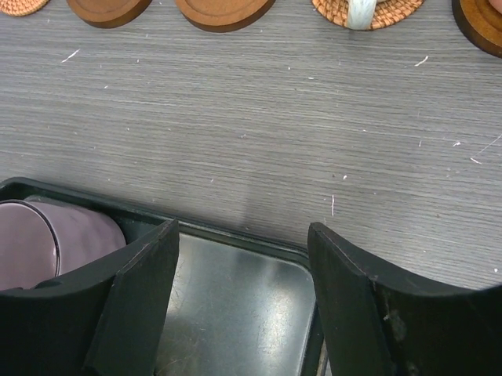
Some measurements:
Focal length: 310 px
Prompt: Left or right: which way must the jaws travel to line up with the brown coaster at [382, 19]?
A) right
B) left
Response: A

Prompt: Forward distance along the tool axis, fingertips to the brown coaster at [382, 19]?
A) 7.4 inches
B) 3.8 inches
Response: A

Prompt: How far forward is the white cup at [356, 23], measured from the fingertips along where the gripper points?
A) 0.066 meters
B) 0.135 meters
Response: B

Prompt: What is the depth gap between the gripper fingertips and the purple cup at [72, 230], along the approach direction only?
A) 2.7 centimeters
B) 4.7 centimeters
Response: B

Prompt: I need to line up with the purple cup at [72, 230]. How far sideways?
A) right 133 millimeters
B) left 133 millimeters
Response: B

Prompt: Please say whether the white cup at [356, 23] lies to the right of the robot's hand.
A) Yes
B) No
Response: A

